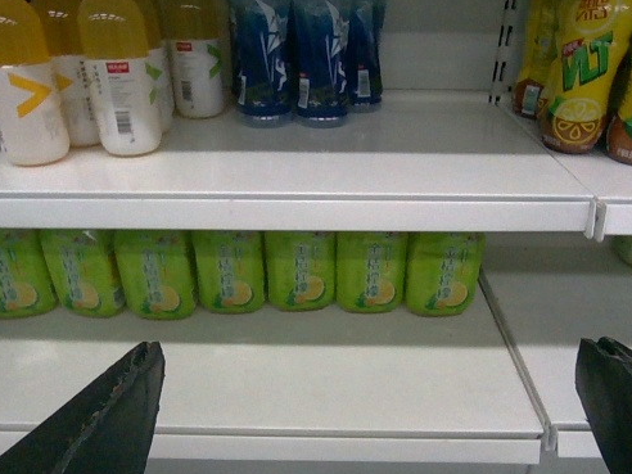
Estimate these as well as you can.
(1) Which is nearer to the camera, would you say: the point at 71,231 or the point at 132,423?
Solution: The point at 132,423
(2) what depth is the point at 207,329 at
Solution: 70.2 cm
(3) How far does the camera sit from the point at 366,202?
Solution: 47.4 cm
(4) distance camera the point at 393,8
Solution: 71.1 cm
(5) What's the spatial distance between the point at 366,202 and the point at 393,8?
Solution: 37.6 cm
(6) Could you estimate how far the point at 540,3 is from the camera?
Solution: 63.9 cm
